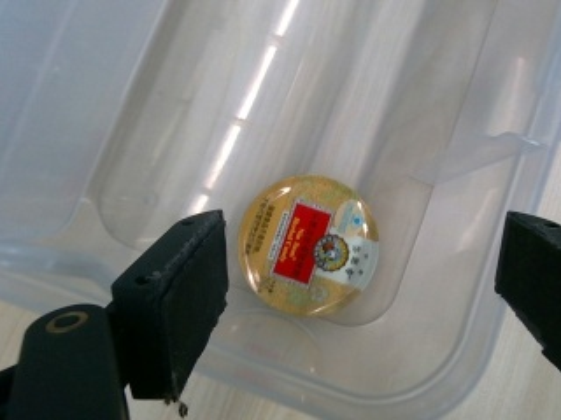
1. I'd like to know the width of the round tin.
0.068 m
2. What's the distance from my viewpoint to the round tin?
0.186 m
